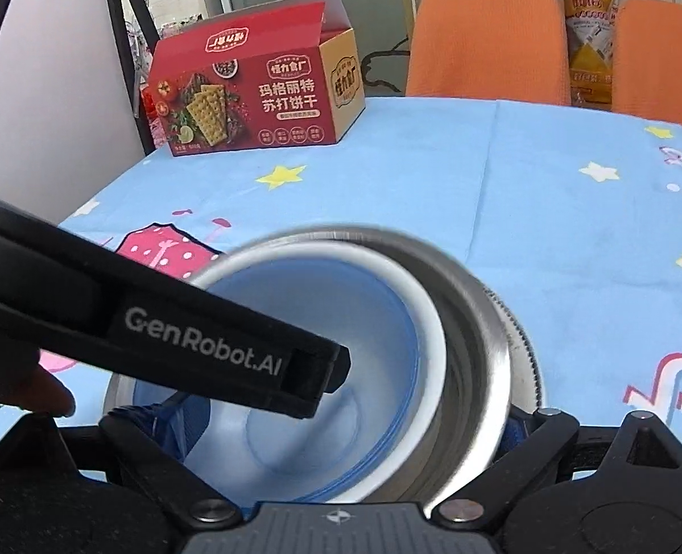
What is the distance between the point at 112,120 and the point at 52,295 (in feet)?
2.703

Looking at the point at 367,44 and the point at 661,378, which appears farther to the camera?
the point at 367,44

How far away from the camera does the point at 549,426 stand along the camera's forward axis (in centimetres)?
8.2

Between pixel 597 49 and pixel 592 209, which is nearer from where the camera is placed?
pixel 592 209

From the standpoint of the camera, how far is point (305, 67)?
1.505 ft

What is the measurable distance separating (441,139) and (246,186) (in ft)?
0.782

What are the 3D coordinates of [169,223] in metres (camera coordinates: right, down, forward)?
(-0.196, -0.062, 0.457)

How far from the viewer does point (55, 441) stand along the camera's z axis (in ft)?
0.218

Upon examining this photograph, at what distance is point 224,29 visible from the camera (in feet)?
1.612

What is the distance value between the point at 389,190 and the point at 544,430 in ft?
1.151

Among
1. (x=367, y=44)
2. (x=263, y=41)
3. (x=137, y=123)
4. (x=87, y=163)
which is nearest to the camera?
(x=263, y=41)

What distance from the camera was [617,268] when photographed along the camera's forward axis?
0.271 m

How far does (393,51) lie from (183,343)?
1.583 meters

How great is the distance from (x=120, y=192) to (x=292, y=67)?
1.067 ft

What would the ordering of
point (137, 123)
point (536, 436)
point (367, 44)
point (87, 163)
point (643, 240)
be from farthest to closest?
1. point (367, 44)
2. point (137, 123)
3. point (87, 163)
4. point (643, 240)
5. point (536, 436)

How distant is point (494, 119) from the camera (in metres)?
0.502

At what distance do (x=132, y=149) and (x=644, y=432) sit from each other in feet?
3.020

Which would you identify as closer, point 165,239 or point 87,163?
point 165,239

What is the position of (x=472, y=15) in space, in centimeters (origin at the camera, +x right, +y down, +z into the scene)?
(29.0, -57.8, 77.5)

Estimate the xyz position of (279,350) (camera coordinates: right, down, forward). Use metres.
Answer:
(-0.014, 0.017, 0.096)

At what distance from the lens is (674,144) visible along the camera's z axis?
0.387 m

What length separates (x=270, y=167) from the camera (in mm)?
508

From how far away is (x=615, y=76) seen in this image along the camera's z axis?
0.691 meters
